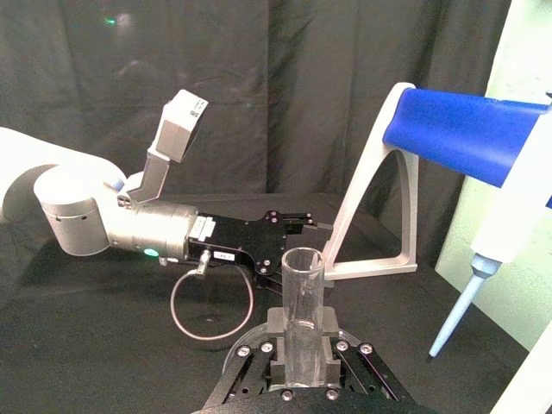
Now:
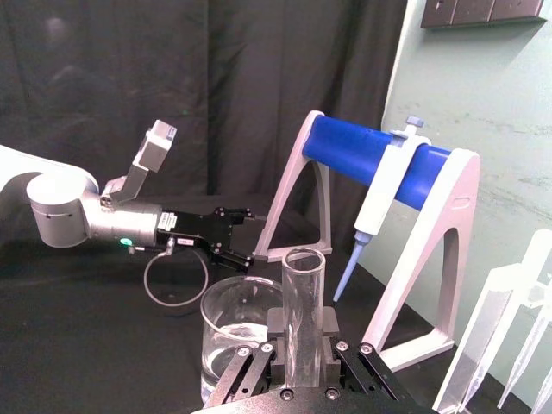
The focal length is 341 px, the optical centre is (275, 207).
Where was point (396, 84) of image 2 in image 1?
[505, 54]
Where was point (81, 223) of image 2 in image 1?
[100, 228]
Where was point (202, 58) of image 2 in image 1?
[261, 34]
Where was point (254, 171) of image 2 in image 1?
[321, 166]
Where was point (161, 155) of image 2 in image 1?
[183, 139]
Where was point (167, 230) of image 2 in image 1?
[201, 240]
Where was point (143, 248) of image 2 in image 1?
[177, 260]
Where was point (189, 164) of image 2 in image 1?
[246, 158]
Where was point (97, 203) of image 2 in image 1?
[116, 204]
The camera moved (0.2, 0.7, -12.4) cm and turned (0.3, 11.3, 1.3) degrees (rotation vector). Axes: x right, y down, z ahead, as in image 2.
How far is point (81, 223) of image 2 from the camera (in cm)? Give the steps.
Match in image 1: (100, 228)
Lens distortion: small
Corrected for the turn = (100, 228) rotated by (-0.3, -11.3, -1.3) degrees = (5, 238)
Shift in x = 5 - 81 = -76 px
Pixels from centre = 5 - 275 = -270 px
Depth = (focal length * move right - pixels from centre * move ahead) / shift = (341 * 0.2 - (-270) * (-12.4)) / (-76) = (68.2 - 3348) / (-76) = -3279.8 / (-76) = 43.2 cm
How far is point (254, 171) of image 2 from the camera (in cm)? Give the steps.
Match in image 1: (321, 166)
Lens distortion: small
Corrected for the turn = (321, 166) rotated by (-0.3, -11.3, -1.3) degrees = (253, 168)
Shift in y = 168 - 171 = -3 px, too small to triangulate
Depth by eye ~ 94.6 cm
